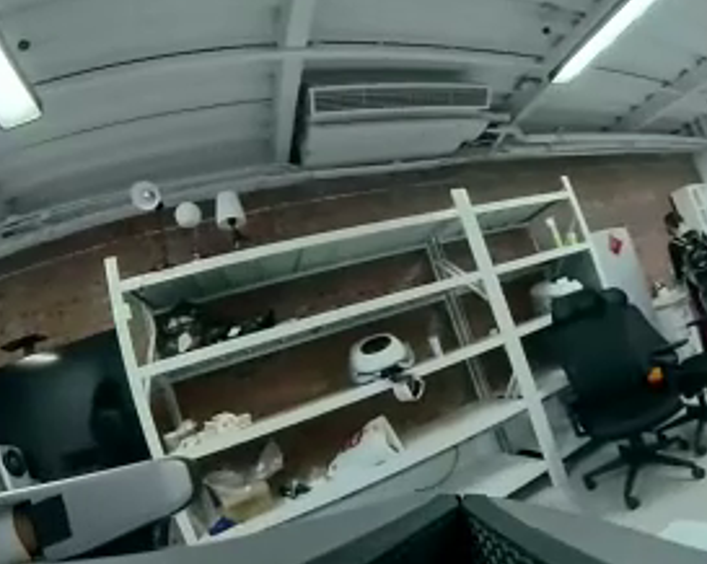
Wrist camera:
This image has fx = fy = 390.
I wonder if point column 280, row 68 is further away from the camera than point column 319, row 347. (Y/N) N
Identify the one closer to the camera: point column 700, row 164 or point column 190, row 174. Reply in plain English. For point column 700, row 164 versus point column 190, row 174, closer to the camera is point column 190, row 174.
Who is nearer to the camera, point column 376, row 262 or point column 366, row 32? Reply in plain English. Comparing how far point column 376, row 262 and point column 366, row 32 are from the camera, the nearer is point column 366, row 32.
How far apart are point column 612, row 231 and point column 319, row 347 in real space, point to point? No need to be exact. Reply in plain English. The actual distance between point column 612, row 231 and point column 319, row 347 is close to 2.4 m.
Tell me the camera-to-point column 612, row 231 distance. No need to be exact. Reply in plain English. The range from the camera to point column 612, row 231 is 2.7 m.
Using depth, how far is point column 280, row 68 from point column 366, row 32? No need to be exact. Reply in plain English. The 3D distance between point column 280, row 68 and point column 366, row 32 comes to 0.5 m.
